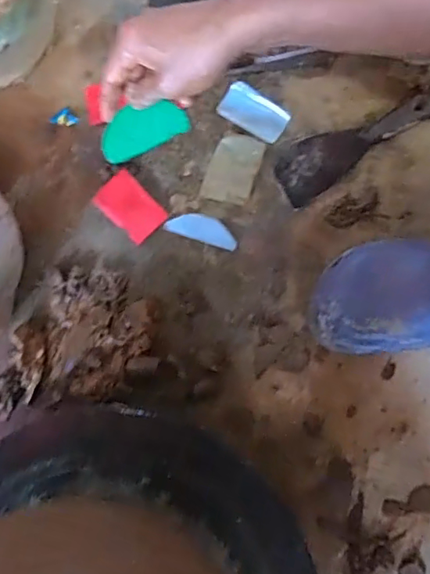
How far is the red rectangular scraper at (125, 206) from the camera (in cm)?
57.0
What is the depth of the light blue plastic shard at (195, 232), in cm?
57.1
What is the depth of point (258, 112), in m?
0.582
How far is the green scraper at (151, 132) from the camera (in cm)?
50.3
